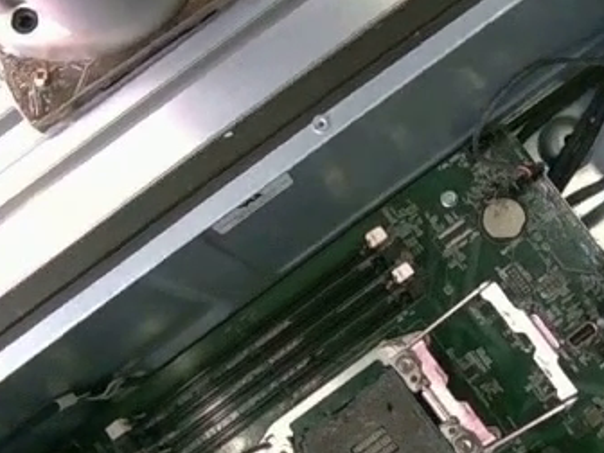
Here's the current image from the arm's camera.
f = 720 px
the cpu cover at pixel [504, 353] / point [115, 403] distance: 185 mm
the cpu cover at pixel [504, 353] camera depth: 322 mm
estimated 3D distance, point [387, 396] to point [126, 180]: 177 mm
